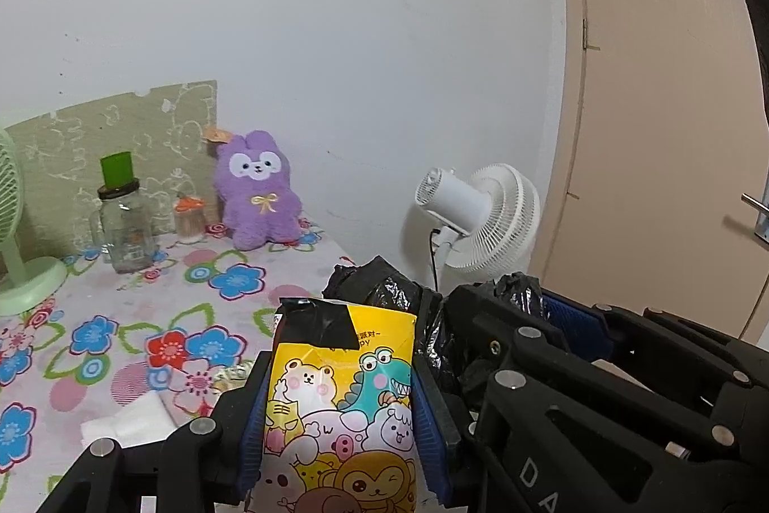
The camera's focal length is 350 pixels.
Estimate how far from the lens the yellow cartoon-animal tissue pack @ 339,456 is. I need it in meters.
It's 0.090 m away.

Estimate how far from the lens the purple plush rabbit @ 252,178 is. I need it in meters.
It's 0.547 m away.

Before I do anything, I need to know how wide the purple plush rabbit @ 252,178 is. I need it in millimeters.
Looks like 122 mm.

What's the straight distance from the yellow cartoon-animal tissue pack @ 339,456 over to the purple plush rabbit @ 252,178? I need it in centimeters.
It's about 52.1 cm.

